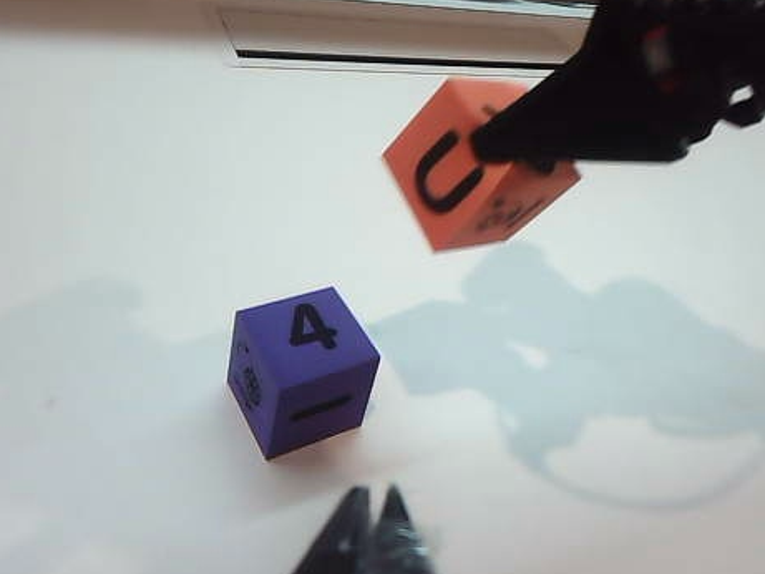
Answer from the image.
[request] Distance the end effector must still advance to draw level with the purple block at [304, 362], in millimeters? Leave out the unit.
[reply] 198
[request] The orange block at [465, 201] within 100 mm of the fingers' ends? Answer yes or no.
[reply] No
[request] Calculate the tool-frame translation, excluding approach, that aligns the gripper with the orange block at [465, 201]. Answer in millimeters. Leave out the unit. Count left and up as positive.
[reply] -14, -61
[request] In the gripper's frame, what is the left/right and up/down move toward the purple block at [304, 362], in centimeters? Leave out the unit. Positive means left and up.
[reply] 5.7, -14.1
